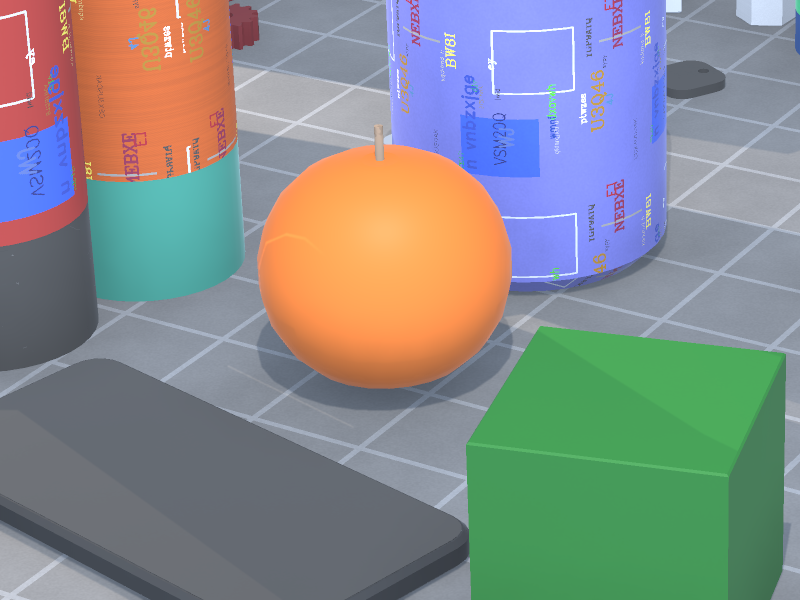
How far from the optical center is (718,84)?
3.604ft

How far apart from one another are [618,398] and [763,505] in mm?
46

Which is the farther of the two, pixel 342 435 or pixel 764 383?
pixel 342 435

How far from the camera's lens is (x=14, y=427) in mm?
884

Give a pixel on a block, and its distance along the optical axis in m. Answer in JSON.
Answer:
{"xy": [629, 472], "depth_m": 0.742}

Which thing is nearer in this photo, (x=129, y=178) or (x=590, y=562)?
(x=590, y=562)

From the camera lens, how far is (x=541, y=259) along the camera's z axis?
95.5 cm

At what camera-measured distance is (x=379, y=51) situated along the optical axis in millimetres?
1145

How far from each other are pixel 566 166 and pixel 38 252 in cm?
15.7

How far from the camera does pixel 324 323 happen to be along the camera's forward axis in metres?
0.88

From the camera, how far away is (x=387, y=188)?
88.1 cm

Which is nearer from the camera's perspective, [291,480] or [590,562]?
[590,562]

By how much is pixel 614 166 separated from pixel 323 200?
10.8 centimetres

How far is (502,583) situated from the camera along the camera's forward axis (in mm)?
767

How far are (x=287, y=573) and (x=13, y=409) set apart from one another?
123 mm

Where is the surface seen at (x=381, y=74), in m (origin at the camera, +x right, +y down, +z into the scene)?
(-0.007, -0.080, 1.125)

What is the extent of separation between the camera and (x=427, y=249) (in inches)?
34.45

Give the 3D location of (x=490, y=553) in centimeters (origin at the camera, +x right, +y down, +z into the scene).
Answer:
(2.2, 6.1, 76.4)
